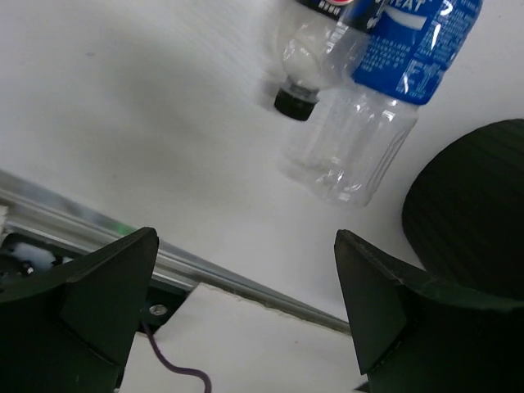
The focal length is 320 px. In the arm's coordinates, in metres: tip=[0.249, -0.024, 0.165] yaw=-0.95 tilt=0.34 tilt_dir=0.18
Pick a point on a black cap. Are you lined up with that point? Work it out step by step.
Black cap: at (290, 106)
Going straight down, the gripper lands at: (224, 123)
Offset right in the image ≈ 0.048 m
Offset up in the image ≈ 0.024 m
Image right, in the arm's axes = (cos(yaw), sin(yaw)) = (cos(-0.95), sin(-0.95)) = (0.582, -0.813)
Image up, in the arm's axes = (-sin(yaw), cos(yaw)) = (0.813, 0.582)
Move = offset right * image right + offset up * image up = 0.048 * (0.582, -0.813) + 0.024 * (0.813, 0.582) = (0.047, -0.025) m
Target = tip + move = (0.249, -0.024) + (0.047, -0.025) = (0.296, -0.049) m
Distance to move = sqrt(0.047^2 + (-0.025)^2) = 0.053 m
Lined up (within 0.02 m)? 0.053 >= 0.02, so no
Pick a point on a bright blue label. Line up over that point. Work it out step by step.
Bright blue label: at (419, 34)
Going straight down, the gripper lands at: (224, 123)
Offset right in the image ≈ 0.120 m
Offset up in the image ≈ 0.074 m
Image right, in the arm's axes = (cos(yaw), sin(yaw)) = (cos(-0.95), sin(-0.95)) = (0.582, -0.813)
Image up, in the arm's axes = (-sin(yaw), cos(yaw)) = (0.813, 0.582)
Move = offset right * image right + offset up * image up = 0.120 * (0.582, -0.813) + 0.074 * (0.813, 0.582) = (0.130, -0.054) m
Target = tip + move = (0.249, -0.024) + (0.130, -0.054) = (0.379, -0.078) m
Distance to move = sqrt(0.130^2 + (-0.054)^2) = 0.141 m
Lined up before moving (within 0.02 m)? 0.141 >= 0.02, so no
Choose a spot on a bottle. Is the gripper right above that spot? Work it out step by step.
Bottle: at (322, 37)
Going straight down, the gripper lands at: (224, 123)
Offset right in the image ≈ 0.062 m
Offset up in the image ≈ 0.071 m
Image right, in the arm's axes = (cos(yaw), sin(yaw)) = (cos(-0.95), sin(-0.95)) = (0.582, -0.813)
Image up, in the arm's axes = (-sin(yaw), cos(yaw)) = (0.813, 0.582)
Move = offset right * image right + offset up * image up = 0.062 * (0.582, -0.813) + 0.071 * (0.813, 0.582) = (0.094, -0.009) m
Target = tip + move = (0.249, -0.024) + (0.094, -0.009) = (0.343, -0.033) m
Distance to move = sqrt(0.094^2 + (-0.009)^2) = 0.094 m
Lined up (within 0.02 m)? 0.094 >= 0.02, so no
